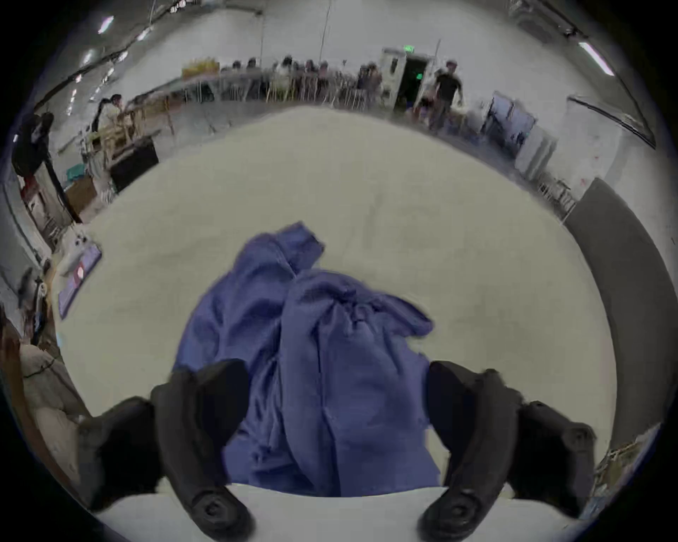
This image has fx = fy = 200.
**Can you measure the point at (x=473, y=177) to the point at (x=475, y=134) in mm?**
6079

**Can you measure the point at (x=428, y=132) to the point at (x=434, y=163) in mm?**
4083

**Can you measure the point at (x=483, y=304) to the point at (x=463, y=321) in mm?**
60

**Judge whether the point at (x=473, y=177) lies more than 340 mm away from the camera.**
Yes

